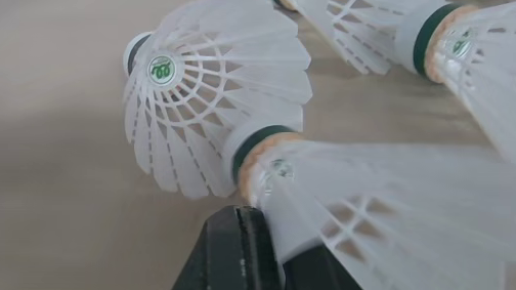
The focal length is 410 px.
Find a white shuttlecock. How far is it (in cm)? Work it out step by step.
Pixel: (223, 61)
Edge pixels: (137, 160), (286, 17)
Size in pixels = sqrt((286 - 137)**2 + (160 - 17)**2) = 207 px
Real size ~ 6.7 cm
Distance from the camera = focal length * real size / size in pixels = 410 * 6.7 / 207 = 13.3 cm
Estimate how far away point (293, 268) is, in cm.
7.0
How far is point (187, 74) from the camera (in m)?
0.137
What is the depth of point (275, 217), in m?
0.084
